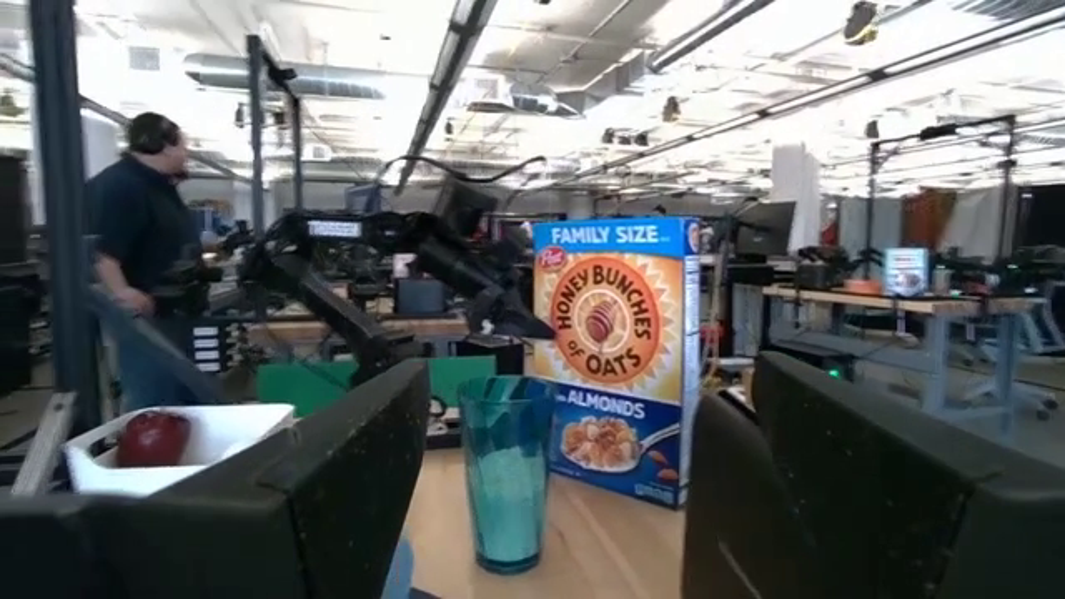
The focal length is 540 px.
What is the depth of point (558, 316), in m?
0.64
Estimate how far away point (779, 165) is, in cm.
476.5
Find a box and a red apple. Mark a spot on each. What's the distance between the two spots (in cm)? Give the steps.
Box: pixel (616, 292), depth ≈ 59.5 cm
Red apple: pixel (153, 440), depth ≈ 60.6 cm
Difference across the image ≈ 54.8 cm
Depth difference = 60.6 − 59.5 = 1.1 cm
Straight-line distance = √(difference across the image² + depth difference²) = √(54.8² + 1.1²) = 54.8 cm
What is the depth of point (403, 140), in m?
5.49
